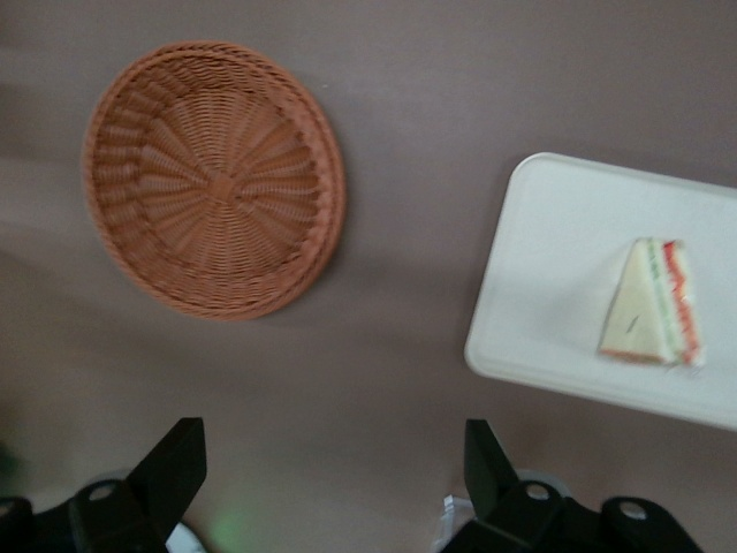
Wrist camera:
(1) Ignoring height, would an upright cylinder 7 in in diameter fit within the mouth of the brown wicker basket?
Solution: yes
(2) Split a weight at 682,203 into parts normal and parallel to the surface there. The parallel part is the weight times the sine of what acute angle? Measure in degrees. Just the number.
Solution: 1
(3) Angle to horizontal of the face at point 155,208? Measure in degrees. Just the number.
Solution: 1
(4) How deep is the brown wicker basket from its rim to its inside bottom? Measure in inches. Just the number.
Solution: 2
